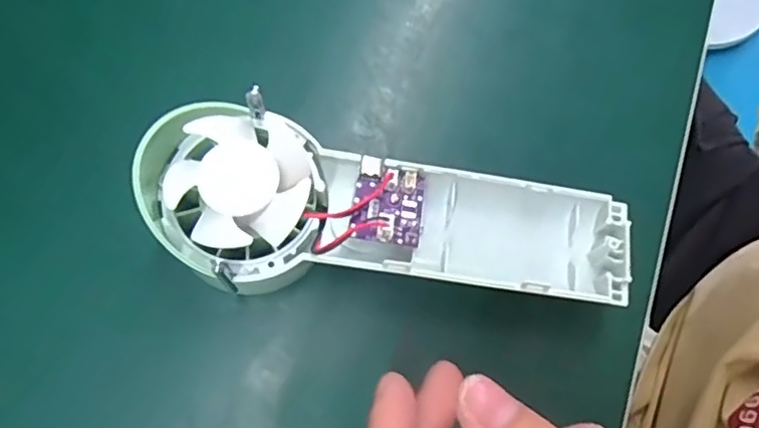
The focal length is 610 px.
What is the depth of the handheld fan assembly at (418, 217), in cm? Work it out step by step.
Edges: (131, 189), (628, 205)
Physical span ≈ 17.9 cm
Span in pixels = √((628 − 131)² + (205 − 189)²) = 497 px
Distance = focal length × physical span / span in pixels = 610 × 17.9 / 497 = 22.0 cm
